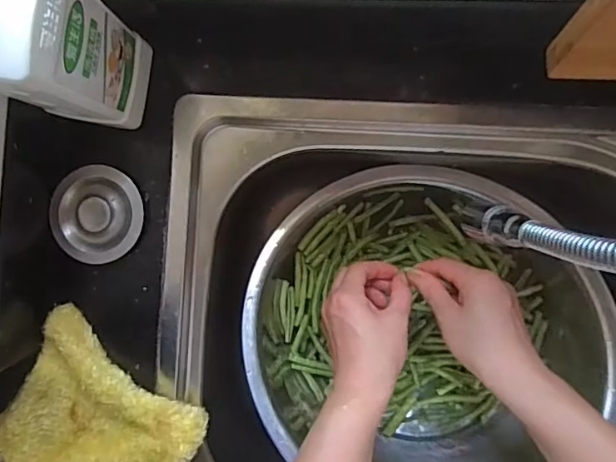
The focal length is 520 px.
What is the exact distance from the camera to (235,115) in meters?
0.44

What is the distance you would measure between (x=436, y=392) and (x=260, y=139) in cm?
32.7

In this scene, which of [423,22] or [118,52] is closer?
[118,52]

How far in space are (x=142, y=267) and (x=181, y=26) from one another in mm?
209

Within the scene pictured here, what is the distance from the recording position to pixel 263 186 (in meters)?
0.66

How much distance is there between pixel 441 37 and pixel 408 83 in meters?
0.04

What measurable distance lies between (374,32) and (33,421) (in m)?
0.44

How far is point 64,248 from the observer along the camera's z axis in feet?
1.41

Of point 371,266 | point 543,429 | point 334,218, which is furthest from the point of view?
point 334,218

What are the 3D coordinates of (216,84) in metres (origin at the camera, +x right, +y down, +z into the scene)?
(-0.080, -0.127, 0.434)

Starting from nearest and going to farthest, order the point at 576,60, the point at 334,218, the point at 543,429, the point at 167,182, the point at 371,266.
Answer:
1. the point at 576,60
2. the point at 543,429
3. the point at 167,182
4. the point at 371,266
5. the point at 334,218

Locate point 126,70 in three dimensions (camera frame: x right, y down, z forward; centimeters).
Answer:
(-13.7, -12.2, 36.8)

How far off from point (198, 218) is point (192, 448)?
193 mm

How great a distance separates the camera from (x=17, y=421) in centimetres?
43.7

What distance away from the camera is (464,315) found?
1.428ft

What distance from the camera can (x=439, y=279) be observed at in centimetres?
46.0

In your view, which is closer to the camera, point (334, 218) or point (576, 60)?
point (576, 60)

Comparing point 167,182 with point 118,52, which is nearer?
point 118,52

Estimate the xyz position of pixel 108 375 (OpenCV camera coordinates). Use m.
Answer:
(-0.168, 0.120, 0.426)

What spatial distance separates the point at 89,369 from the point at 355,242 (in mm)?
295

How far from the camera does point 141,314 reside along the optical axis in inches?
17.39

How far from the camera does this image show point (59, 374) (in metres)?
0.43

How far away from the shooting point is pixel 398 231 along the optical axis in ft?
1.90
